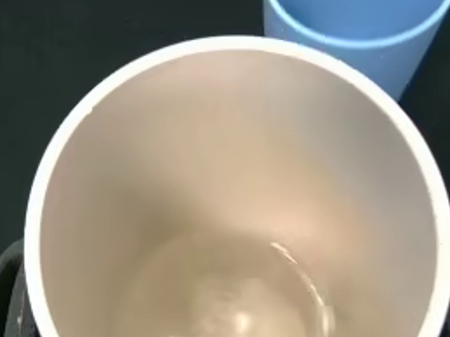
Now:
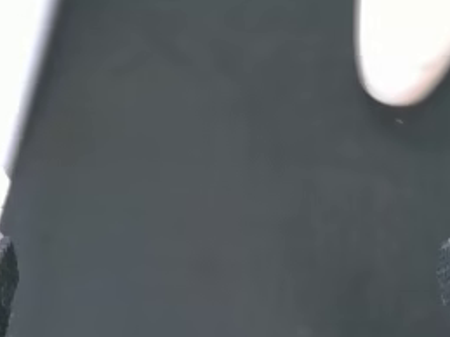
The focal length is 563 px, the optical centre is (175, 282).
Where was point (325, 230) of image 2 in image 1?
out of view
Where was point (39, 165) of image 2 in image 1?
out of view
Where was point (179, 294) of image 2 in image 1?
out of view
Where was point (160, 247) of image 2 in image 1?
out of view
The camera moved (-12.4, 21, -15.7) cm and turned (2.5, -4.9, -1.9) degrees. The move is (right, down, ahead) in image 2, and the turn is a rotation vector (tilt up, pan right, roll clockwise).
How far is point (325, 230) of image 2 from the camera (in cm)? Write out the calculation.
Same point in image 1: out of view, so can't triangulate
Depth ≈ 39.8 cm
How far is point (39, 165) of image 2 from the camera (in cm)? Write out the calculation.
Same point in image 1: out of view, so can't triangulate
Depth ≈ 47.3 cm
